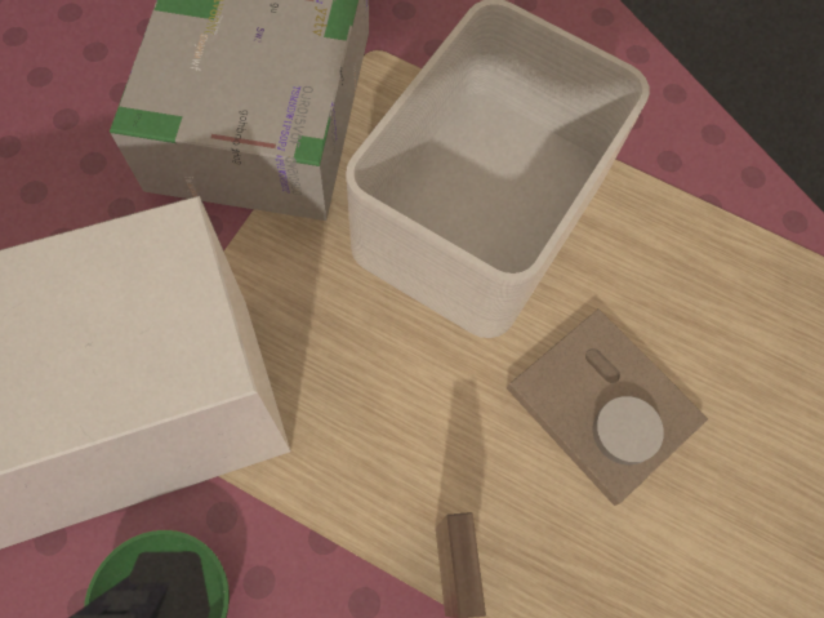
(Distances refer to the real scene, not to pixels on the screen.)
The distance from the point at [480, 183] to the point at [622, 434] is 14.0 cm.
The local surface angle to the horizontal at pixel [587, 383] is 0 degrees.
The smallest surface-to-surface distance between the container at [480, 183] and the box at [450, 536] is 8.6 cm.
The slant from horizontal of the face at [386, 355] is 0 degrees.
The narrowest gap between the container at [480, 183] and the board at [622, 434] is 2.0 cm.
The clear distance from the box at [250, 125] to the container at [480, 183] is 1.5 cm.
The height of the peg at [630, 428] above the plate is 0.7 cm.
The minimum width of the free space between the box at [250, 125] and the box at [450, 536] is 15.3 cm.
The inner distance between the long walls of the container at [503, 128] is 8.1 cm.
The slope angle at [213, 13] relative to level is 0 degrees.
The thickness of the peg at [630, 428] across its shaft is 2.8 cm.
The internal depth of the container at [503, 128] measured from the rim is 5.9 cm.
